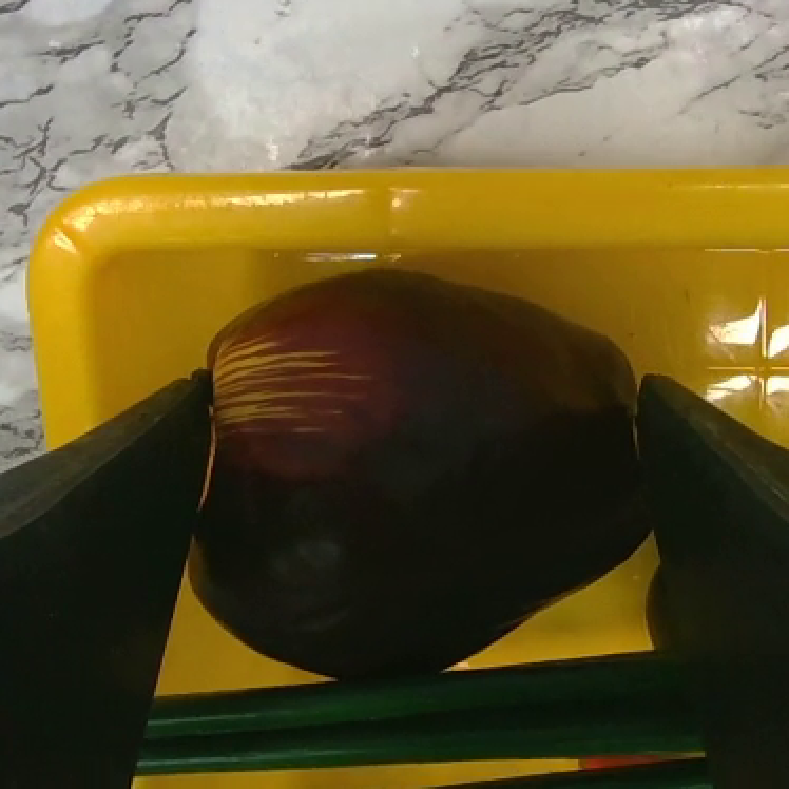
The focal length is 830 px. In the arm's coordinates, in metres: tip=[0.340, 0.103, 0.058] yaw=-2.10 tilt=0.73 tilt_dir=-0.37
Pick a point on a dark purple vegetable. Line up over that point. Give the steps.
Dark purple vegetable: at (425, 467)
Spot straight below the gripper: (423, 396)
Error right in the image: about 0.006 m
Error up in the image: about -0.002 m
Image right, in the arm's axes = (cos(yaw), sin(yaw)) = (cos(-2.10), sin(-2.10)) = (-0.505, -0.863)
Image up, in the arm's axes = (-sin(yaw), cos(yaw)) = (0.863, -0.505)
Move = error right * image right + error up * image up = 0.006 * (-0.505, -0.863) + (-0.002) * (0.863, -0.505) = (-0.005, -0.004) m
New position = tip + move = (0.340, 0.103) + (-0.005, -0.004) = (0.335, 0.099) m
Distance to move = sqrt((-0.005)^2 + (-0.004)^2) = 0.006 m
Lined up before the move (within 0.02 m)? 0.006 < 0.02, so yes
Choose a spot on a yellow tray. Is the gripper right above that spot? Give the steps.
Yellow tray: at (768, 287)
Spot straight below the gripper: (423, 396)
Error right in the image: about 0.069 m
Error up in the image: about 0.013 m
Image right, in the arm's axes = (cos(yaw), sin(yaw)) = (cos(-2.10), sin(-2.10)) = (-0.505, -0.863)
Image up, in the arm's axes = (-sin(yaw), cos(yaw)) = (0.863, -0.505)
Move = error right * image right + error up * image up = 0.069 * (-0.505, -0.863) + 0.013 * (0.863, -0.505) = (-0.024, -0.066) m
New position = tip + move = (0.340, 0.103) + (-0.024, -0.066) = (0.316, 0.037) m
Distance to move = sqrt((-0.024)^2 + (-0.066)^2) = 0.070 m
Lined up (within 0.02 m)? 0.070 >= 0.02, so no
